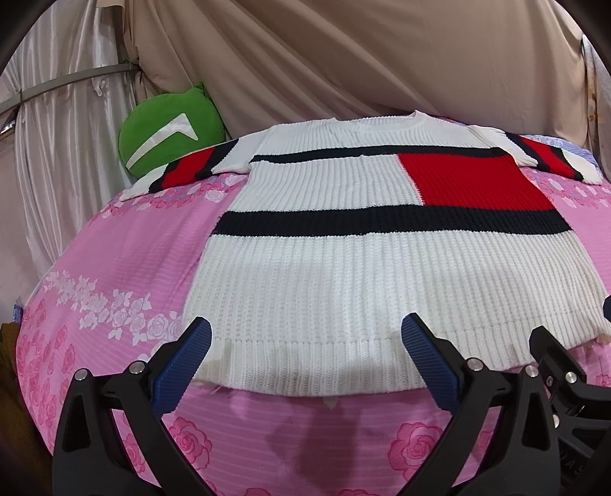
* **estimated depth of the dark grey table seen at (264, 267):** No dark grey table visible
* **the white knit sweater seen at (344, 275) depth:** 0.169 m
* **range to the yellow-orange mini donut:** Not visible
* **the pink rose-print bedsheet seen at (115, 267) camera distance:** 0.245 m
